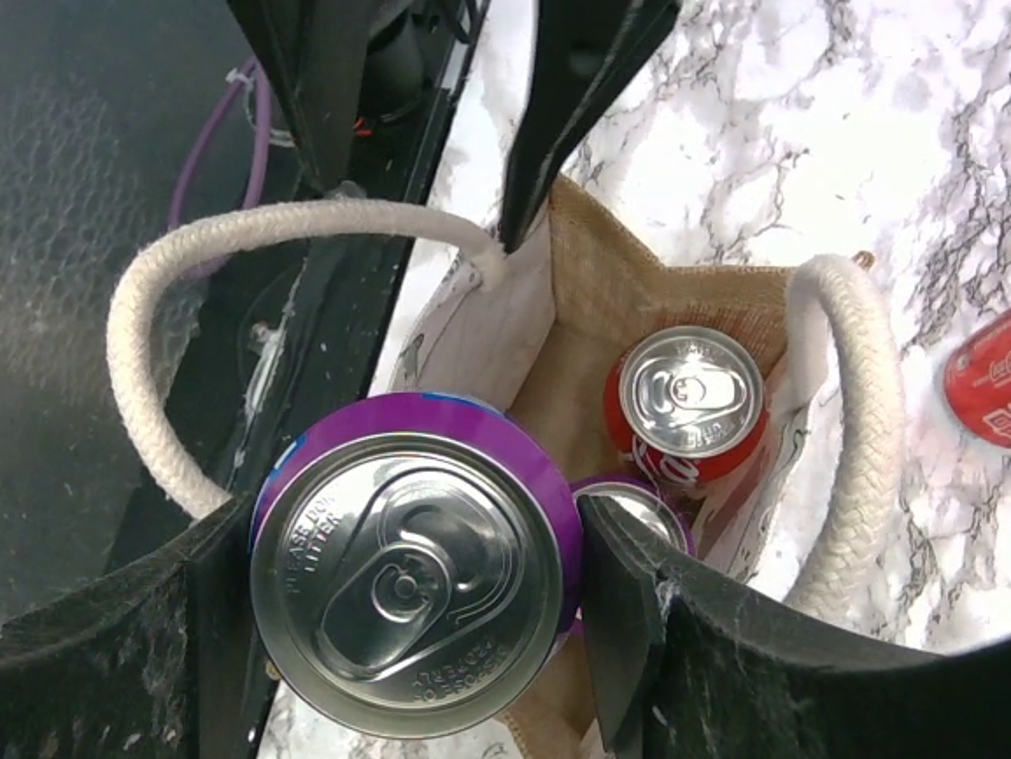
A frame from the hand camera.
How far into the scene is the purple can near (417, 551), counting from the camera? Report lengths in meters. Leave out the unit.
0.118

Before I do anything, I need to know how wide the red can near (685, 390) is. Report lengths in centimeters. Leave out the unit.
6.1

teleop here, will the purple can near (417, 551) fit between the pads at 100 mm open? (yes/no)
yes

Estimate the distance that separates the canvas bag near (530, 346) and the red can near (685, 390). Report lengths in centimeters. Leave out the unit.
11.8

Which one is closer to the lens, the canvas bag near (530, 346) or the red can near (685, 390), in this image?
red can

